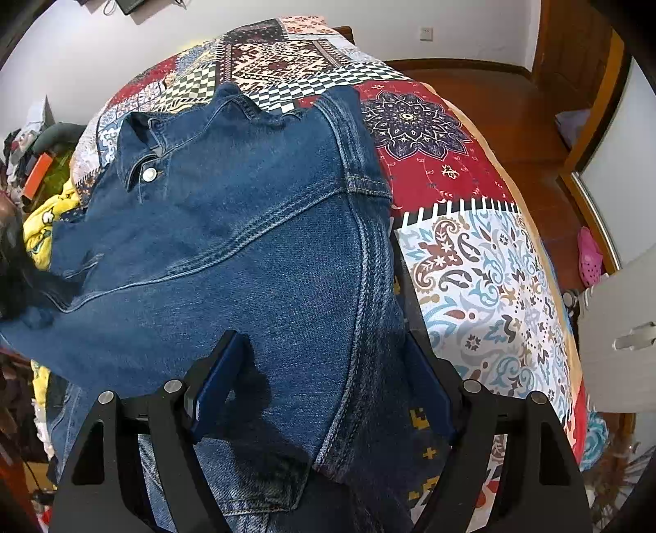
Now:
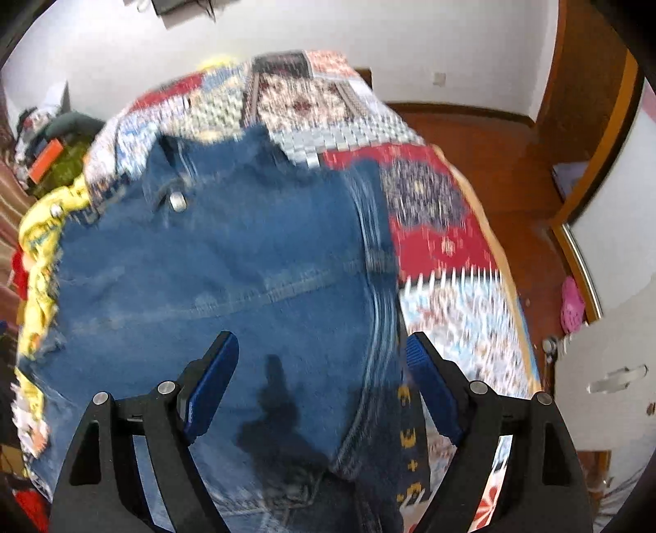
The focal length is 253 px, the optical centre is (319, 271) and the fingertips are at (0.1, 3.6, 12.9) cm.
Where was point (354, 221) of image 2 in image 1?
[330, 146]
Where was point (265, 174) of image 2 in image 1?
[236, 127]
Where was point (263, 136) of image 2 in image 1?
[232, 93]
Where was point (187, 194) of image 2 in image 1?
[159, 165]
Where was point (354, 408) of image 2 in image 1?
[340, 380]
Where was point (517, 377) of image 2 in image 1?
[553, 330]
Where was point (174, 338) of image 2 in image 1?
[145, 307]
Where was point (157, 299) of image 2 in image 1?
[132, 272]
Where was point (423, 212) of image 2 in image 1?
[416, 141]
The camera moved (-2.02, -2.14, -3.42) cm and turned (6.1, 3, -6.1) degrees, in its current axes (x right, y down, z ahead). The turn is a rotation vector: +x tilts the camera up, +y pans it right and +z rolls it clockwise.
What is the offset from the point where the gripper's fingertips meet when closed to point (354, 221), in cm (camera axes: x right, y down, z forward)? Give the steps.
In image 1: (330, 146)
Lens distortion: too large to triangulate
Depth by eye ≈ 18.3 cm
Right of the camera = (x - centre x) * depth / focal length = (354 - 319) * 18.3 / 253 = 2.5 cm
Down from the camera = (y - centre y) * depth / focal length = (221 - 271) * 18.3 / 253 = -3.6 cm
Offset = (right, down, depth) - fingertips = (2.5, -3.6, 18.3) - (0.1, 3.6, 12.9) = (2.4, -7.2, 5.4) cm
Would closing now pinch that exact spot? no
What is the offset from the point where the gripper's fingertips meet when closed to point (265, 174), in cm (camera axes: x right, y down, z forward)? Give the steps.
In image 1: (236, 127)
Lens distortion: too large to triangulate
Depth by eye ≈ 25.1 cm
Right of the camera ≈ -5.7 cm
Down from the camera ≈ -10.3 cm
Offset = (right, down, depth) - fingertips = (-5.7, -10.3, 25.1) - (0.1, 3.6, 12.9) = (-5.8, -13.9, 12.2) cm
Would closing now pinch that exact spot? no
